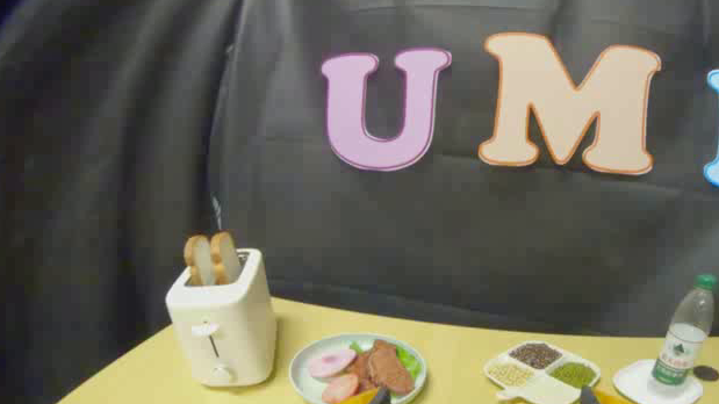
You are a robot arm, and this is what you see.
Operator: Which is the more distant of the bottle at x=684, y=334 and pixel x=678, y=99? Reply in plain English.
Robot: Pixel x=678, y=99, it's more distant.
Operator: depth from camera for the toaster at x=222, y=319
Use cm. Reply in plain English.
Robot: It's roughly 48.1 centimetres from the lens.
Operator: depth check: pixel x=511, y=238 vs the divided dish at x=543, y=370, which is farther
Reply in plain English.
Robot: Pixel x=511, y=238 is farther.
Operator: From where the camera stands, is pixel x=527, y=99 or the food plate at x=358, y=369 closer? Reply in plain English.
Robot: Going with the food plate at x=358, y=369.
